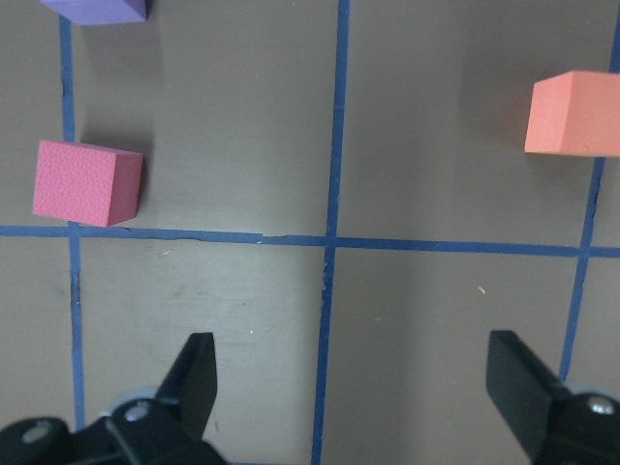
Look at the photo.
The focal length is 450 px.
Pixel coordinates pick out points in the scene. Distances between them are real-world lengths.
Prompt: How far off is point [19, 21] from point [2, 34]?
Response: 1.9 cm.

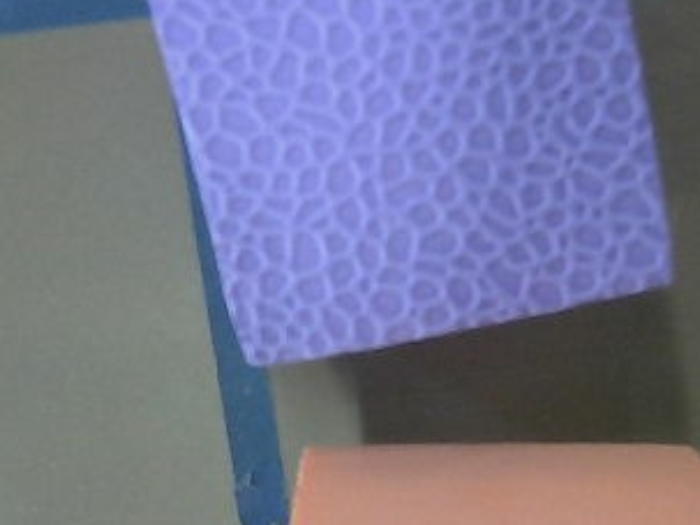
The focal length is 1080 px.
Prompt: How far off is point [668, 466] from point [592, 401]?
[1] 5.3 cm
[2] 10.3 cm
Response: [1] 5.3 cm

